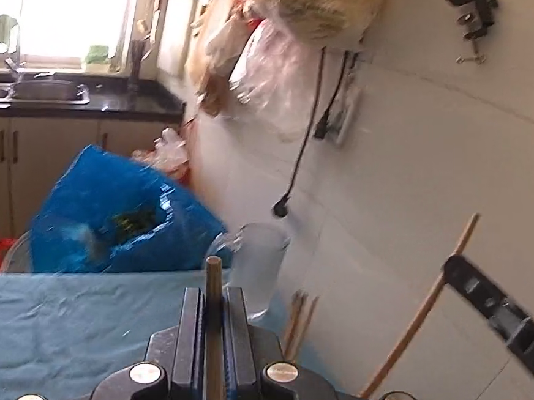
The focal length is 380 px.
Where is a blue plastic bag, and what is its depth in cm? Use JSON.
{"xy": [76, 232], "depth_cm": 81.9}
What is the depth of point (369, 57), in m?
0.59
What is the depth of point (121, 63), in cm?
185.3
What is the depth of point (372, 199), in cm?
60.4
